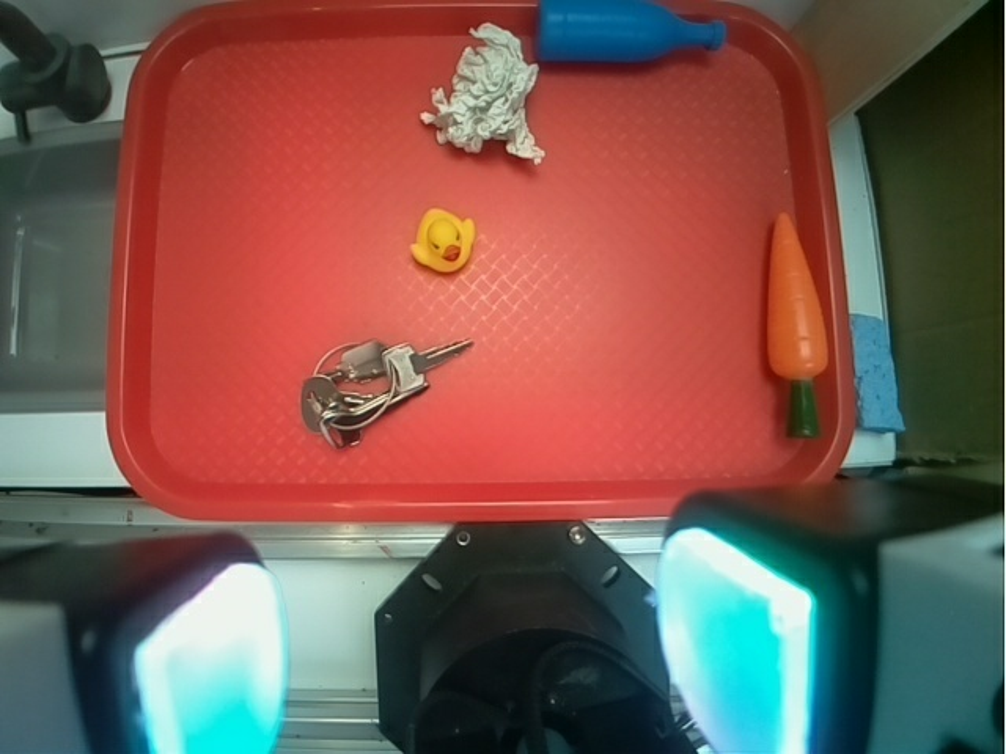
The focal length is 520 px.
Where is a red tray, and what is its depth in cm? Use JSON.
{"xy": [206, 456], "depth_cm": 28.0}
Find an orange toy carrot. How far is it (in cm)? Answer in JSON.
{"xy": [797, 314], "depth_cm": 27.2}
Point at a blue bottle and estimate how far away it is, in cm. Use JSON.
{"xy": [621, 29], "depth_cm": 27.9}
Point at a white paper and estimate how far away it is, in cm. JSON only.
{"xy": [484, 93], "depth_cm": 26.3}
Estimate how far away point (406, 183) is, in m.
0.293
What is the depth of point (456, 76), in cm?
28.0
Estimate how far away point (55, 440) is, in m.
0.285
